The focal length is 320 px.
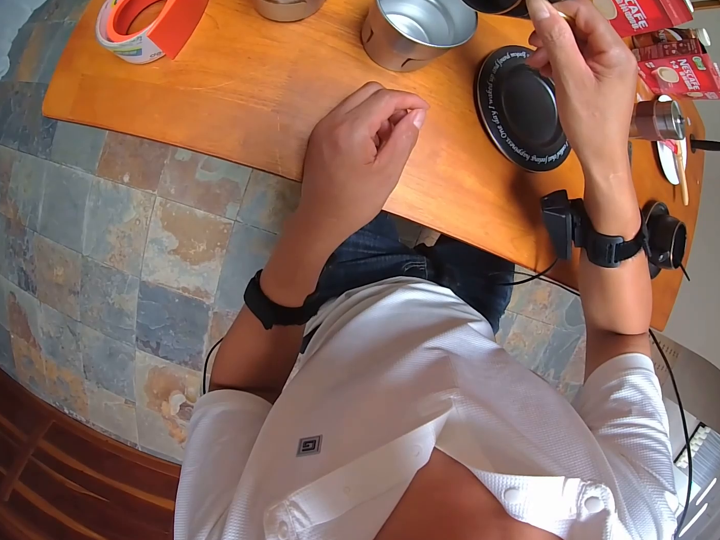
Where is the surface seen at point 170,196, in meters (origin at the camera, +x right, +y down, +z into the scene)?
(-0.651, -0.248, 0.914)

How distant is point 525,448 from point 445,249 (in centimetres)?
42.8

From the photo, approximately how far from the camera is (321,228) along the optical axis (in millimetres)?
232

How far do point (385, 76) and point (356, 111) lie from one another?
9.7cm

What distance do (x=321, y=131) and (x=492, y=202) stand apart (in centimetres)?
19.5

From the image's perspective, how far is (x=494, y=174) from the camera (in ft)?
0.968

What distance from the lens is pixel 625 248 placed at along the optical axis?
7.46 inches

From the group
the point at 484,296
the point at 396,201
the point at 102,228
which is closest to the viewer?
the point at 396,201

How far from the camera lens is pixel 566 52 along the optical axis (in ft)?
0.394

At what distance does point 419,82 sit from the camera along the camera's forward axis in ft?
0.846

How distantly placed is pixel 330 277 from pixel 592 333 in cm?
38.3

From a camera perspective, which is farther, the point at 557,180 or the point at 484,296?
the point at 484,296

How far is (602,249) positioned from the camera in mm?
203

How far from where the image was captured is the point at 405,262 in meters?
0.507

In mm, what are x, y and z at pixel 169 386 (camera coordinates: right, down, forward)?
(-828, 499, 1106)

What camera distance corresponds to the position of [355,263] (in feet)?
1.659

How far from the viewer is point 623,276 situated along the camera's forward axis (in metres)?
0.207

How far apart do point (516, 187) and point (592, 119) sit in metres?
0.169

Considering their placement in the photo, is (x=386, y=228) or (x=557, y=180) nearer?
(x=557, y=180)

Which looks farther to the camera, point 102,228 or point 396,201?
point 102,228

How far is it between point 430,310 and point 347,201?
0.705 feet

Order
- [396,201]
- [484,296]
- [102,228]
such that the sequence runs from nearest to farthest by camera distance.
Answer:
[396,201], [484,296], [102,228]

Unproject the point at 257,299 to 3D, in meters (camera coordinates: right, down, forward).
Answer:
(-0.092, 0.027, 0.271)
